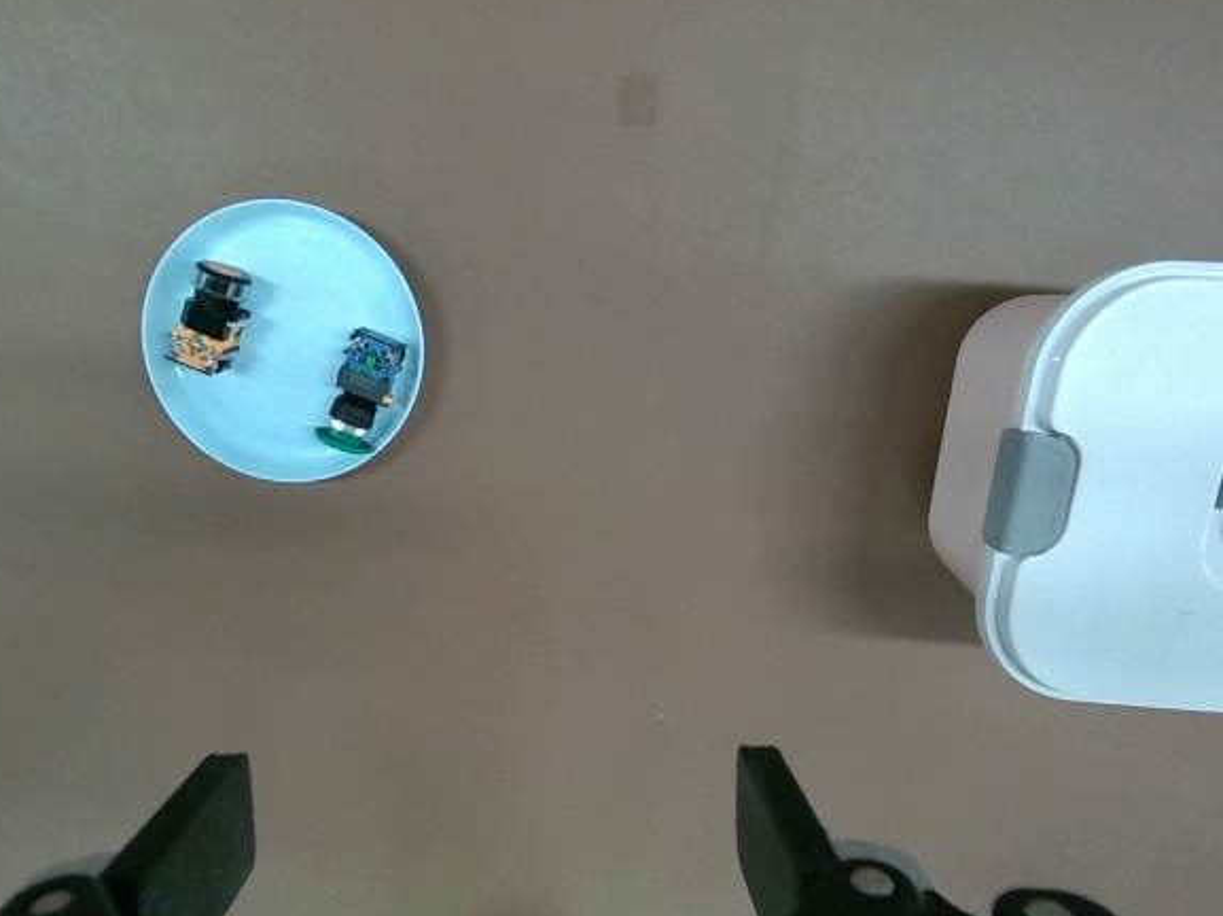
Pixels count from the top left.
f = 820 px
- the light blue plate near (325, 280), width
- ~18.3 centimeters
- In this picture, how far from the camera is the light blue plate near (325, 280)?
- ~53.9 centimeters
